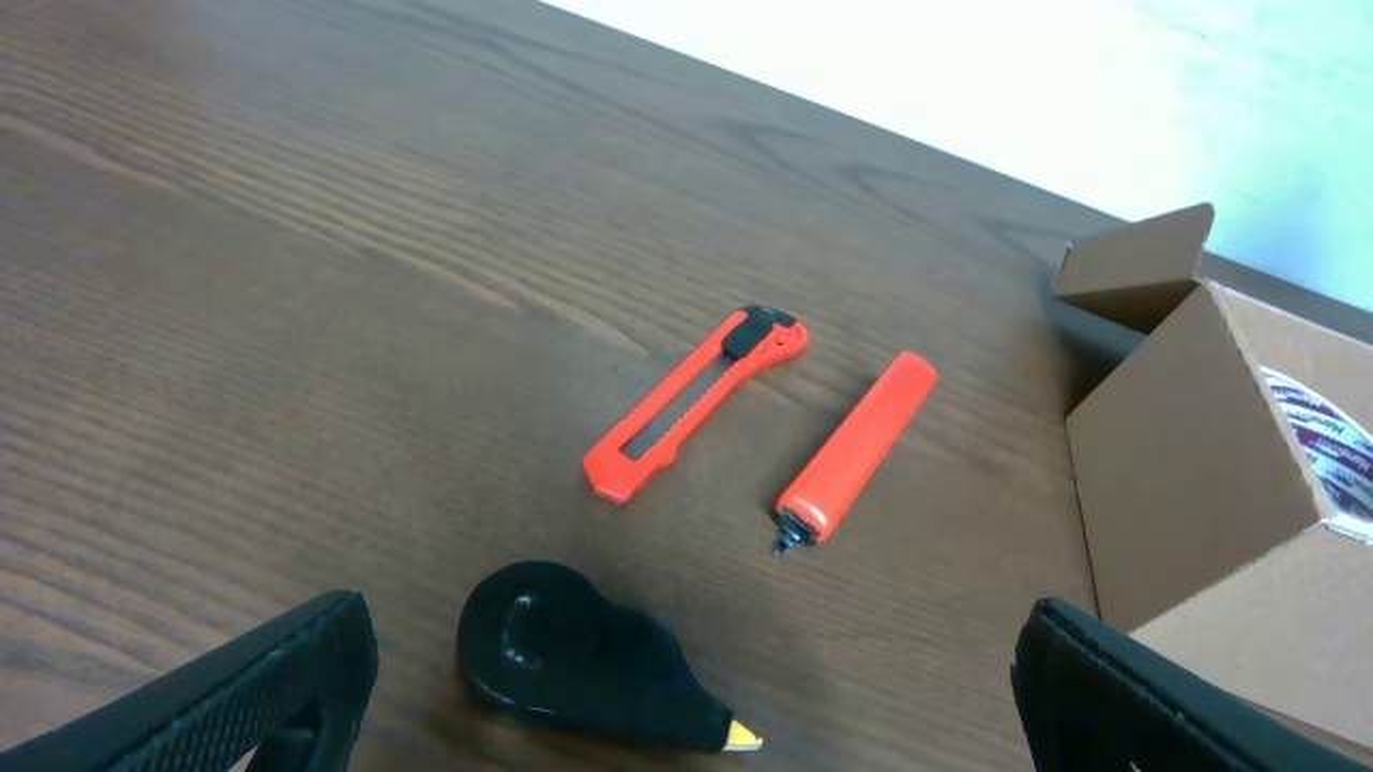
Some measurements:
Could you tell me the width of the red marker at (x=807, y=513)? Tell me briefly. Answer: Around 0.021 m, I'd say.
How far does the camera sit from the red cutter at (x=760, y=339)? Tell me briefly. Answer: I'd estimate 0.325 m.
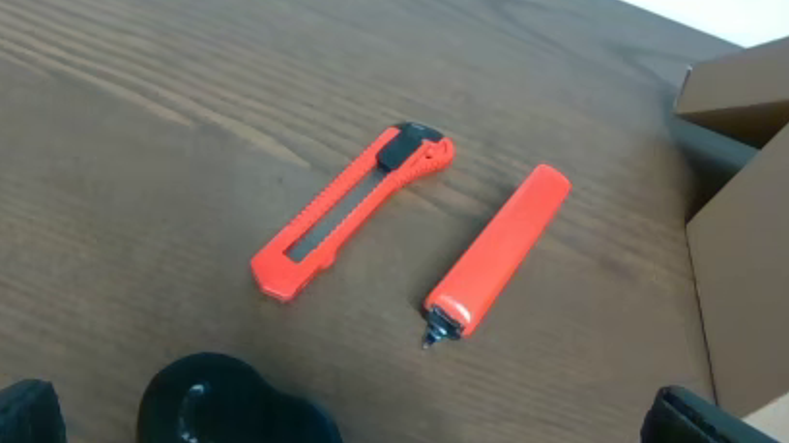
How far does the camera sit from the red cutter at (x=410, y=153)? Tell me briefly. Answer: I'd estimate 0.325 m.
